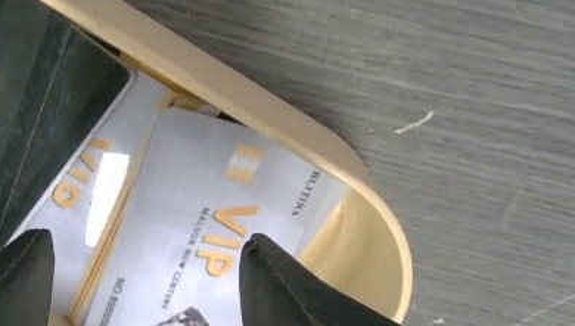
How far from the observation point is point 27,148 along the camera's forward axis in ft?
0.57

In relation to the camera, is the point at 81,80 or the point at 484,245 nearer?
the point at 81,80

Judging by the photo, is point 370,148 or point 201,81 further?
point 370,148

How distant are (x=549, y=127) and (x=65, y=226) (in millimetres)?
145

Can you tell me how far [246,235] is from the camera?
187 millimetres

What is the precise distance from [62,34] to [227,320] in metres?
0.10

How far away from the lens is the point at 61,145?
174mm

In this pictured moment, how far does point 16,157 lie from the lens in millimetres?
174

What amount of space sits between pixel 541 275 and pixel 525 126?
53 millimetres

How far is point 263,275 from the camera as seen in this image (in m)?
0.12

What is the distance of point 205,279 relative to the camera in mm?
190

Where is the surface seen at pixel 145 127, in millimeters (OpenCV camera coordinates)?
(-40, -10, 174)

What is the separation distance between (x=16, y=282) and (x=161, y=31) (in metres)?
0.08

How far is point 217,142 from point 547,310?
0.422 ft

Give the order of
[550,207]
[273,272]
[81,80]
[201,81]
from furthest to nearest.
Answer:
[550,207] → [81,80] → [201,81] → [273,272]

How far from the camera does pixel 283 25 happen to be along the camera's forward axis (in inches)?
7.29

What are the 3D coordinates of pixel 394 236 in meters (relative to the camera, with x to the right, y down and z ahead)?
(0.026, 0.019, 0.171)

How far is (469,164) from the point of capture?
20.7 centimetres

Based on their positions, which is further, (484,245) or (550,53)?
(484,245)

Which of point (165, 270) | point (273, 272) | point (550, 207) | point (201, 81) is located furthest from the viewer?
point (550, 207)

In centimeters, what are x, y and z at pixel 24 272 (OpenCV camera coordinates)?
(-4.8, 2.0, 11.0)

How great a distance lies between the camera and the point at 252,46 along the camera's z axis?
0.612ft

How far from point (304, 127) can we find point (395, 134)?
4.3cm
